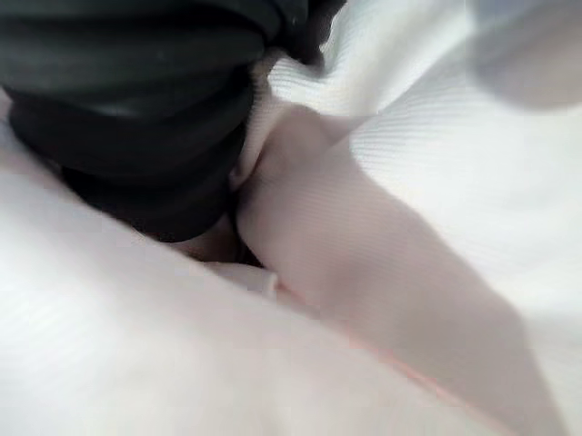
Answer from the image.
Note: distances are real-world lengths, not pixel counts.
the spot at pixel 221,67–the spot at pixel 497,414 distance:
9.6 cm
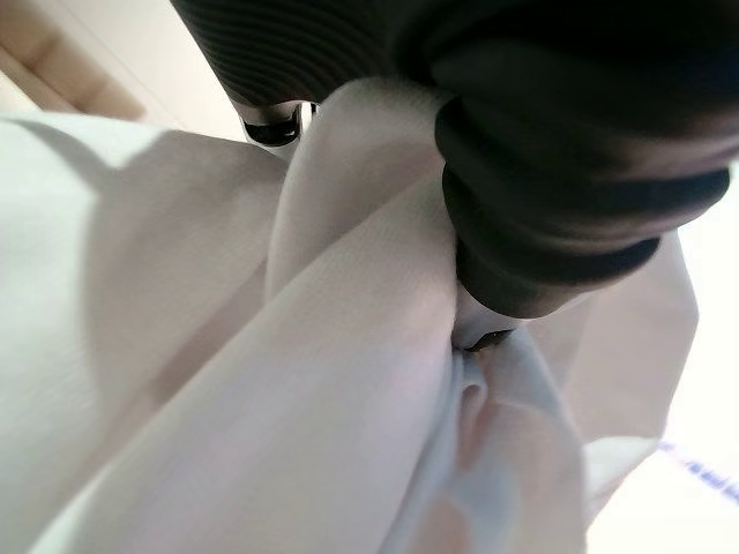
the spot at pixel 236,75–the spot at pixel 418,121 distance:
4.8 cm
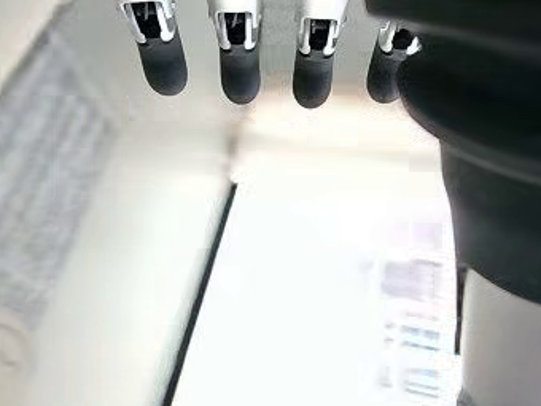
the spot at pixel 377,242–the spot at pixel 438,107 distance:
228.7 cm
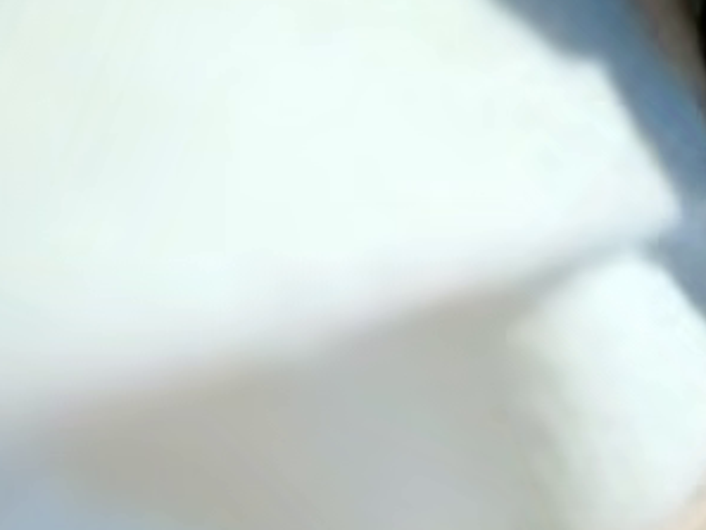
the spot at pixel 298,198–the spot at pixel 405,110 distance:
1.3 cm
